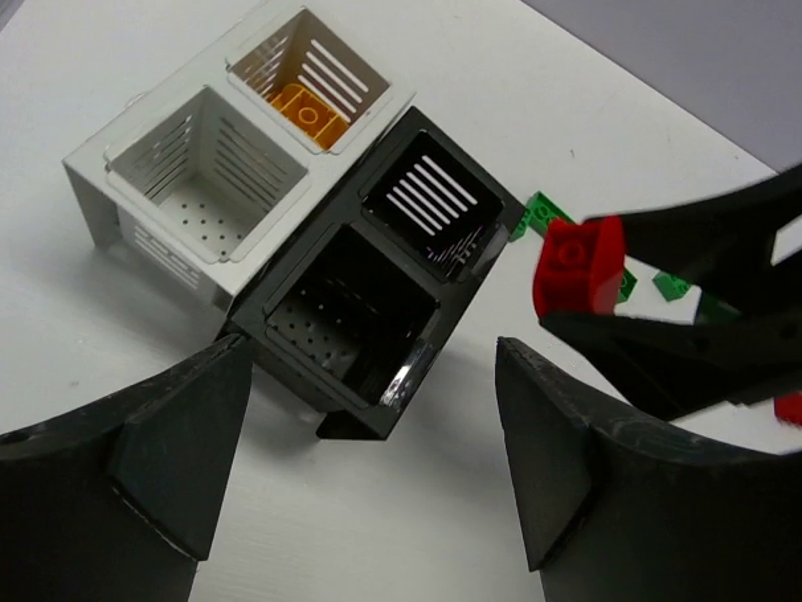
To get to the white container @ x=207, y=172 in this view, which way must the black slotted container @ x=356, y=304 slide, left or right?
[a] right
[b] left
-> [b]
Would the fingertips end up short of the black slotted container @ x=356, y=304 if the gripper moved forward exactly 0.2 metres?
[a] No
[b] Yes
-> [a]
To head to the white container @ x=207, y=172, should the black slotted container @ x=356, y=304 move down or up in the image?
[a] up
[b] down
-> [a]
